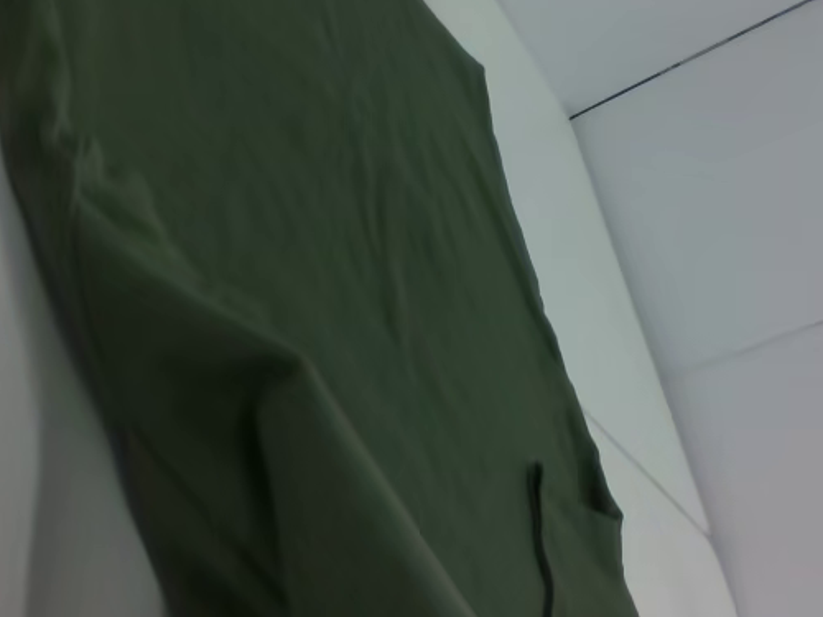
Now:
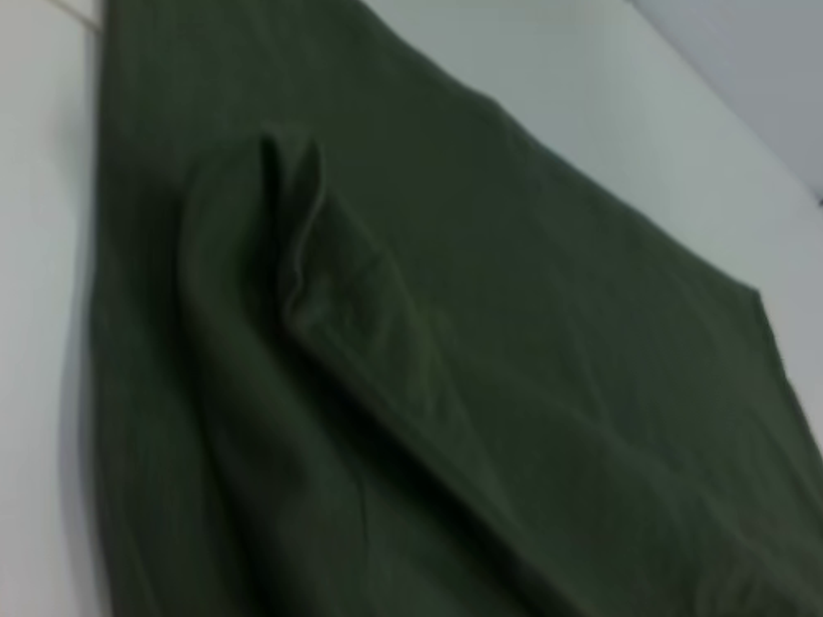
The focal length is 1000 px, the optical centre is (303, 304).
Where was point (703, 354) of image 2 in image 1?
[460, 202]
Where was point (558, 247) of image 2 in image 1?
[352, 80]
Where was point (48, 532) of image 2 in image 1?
out of view
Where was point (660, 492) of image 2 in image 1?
[415, 293]
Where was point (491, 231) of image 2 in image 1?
[296, 48]
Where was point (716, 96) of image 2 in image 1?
[494, 3]
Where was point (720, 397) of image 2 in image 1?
[469, 238]
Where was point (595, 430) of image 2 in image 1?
[368, 231]
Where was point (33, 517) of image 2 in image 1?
out of view
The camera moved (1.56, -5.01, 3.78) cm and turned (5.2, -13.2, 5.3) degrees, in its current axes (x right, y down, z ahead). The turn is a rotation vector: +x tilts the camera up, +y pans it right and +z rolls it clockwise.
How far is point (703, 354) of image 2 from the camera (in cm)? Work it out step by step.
In image 1: (460, 202)
Lens distortion: small
Corrected for the turn = (460, 202) rotated by (-5.2, 13.2, -5.3) degrees = (701, 264)
Disparity in y = 264 - 354 = -90 px
Pixels from centre = 264 - 304 = -40 px
Depth = (focal length * move down - pixels from centre * move ahead) / disparity = (1000 * (-5.01) - (-40) * 3.78) / (-90) = (-5010 - (-151.2)) / (-90) = -4858.8 / (-90) = 54.0 cm
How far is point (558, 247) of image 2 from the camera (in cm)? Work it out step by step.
In image 1: (352, 80)
Lens distortion: small
Corrected for the turn = (352, 80) rotated by (-5.2, 13.2, -5.3) degrees = (569, 153)
Disparity in y = 153 - 247 = -94 px
Pixels from centre = 153 - 304 = -151 px
Depth = (focal length * move down - pixels from centre * move ahead) / disparity = (1000 * (-5.01) - (-151) * 3.78) / (-94) = (-5010 - (-570.78)) / (-94) = -4439.22 / (-94) = 47.2 cm
